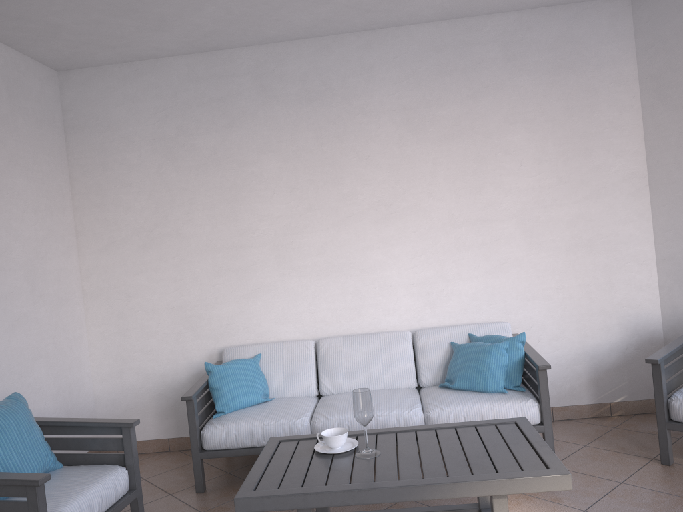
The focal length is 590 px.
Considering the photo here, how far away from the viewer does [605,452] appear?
3533 mm

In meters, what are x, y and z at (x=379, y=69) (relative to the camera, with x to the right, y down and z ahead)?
(0.27, -1.33, 4.22)

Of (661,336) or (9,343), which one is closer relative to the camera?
(9,343)

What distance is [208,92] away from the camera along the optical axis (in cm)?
432

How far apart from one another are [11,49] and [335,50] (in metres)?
2.15

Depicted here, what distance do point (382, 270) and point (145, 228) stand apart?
1.78 m

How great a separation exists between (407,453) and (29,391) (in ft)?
8.19

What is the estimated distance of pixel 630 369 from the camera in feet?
13.6

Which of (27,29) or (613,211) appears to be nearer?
(27,29)

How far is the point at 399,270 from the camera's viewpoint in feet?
13.9

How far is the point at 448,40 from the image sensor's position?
4.18 meters

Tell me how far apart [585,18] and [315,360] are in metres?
3.02

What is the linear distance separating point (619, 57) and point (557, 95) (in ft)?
1.62

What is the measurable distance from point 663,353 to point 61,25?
158 inches

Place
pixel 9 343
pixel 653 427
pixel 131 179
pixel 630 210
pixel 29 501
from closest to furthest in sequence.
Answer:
pixel 29 501, pixel 9 343, pixel 653 427, pixel 630 210, pixel 131 179

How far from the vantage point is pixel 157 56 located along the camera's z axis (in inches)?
169

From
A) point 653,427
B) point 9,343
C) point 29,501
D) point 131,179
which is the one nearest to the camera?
point 29,501

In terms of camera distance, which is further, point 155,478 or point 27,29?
point 155,478

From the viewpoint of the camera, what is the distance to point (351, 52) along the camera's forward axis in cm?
423

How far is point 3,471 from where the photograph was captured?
2650 millimetres

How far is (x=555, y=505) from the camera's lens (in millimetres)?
2935

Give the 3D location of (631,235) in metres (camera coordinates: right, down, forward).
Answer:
(2.02, -0.15, 4.12)

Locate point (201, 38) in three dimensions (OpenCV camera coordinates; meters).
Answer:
(-0.95, -1.49, 4.04)
